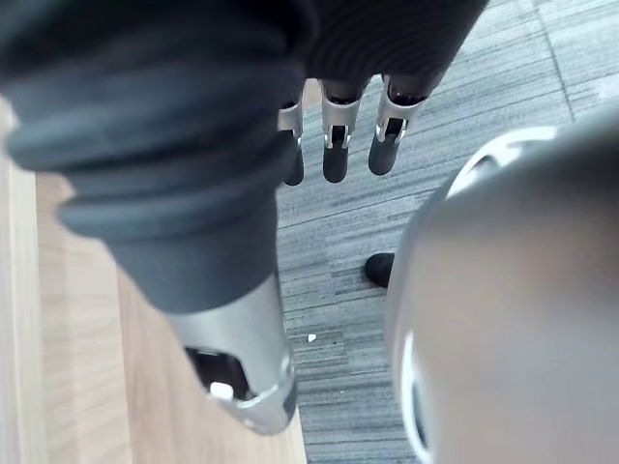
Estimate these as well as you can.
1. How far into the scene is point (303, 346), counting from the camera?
About 0.601m from the camera.
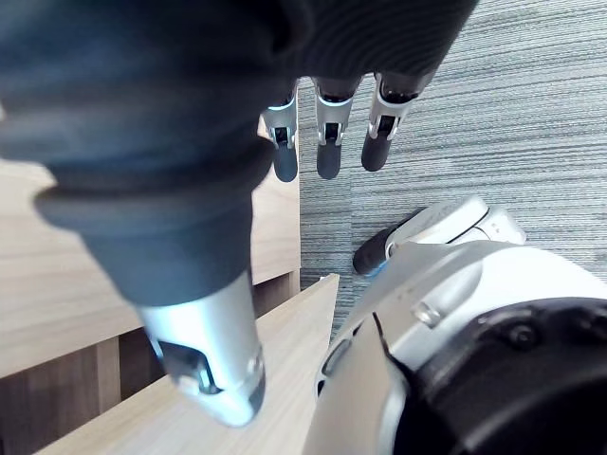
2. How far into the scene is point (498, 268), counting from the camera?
About 0.081m from the camera.
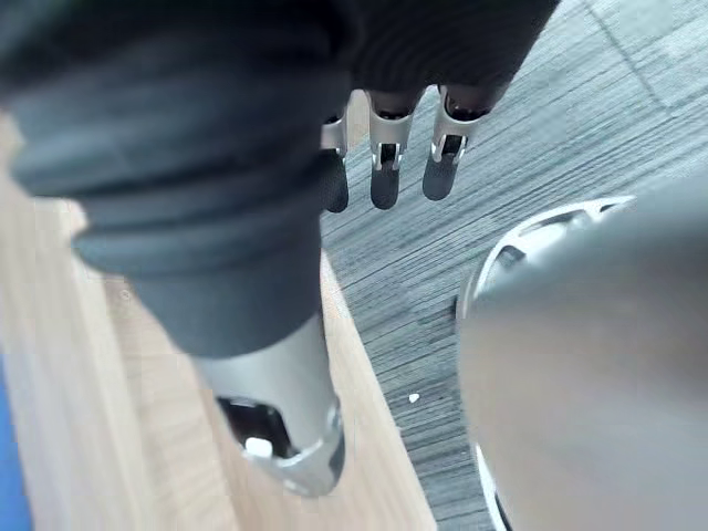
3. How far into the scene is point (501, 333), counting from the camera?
About 0.099m from the camera.
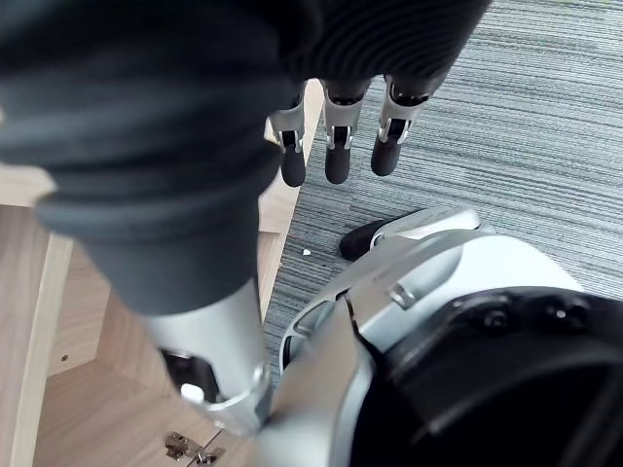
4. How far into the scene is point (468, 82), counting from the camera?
About 0.542m from the camera.
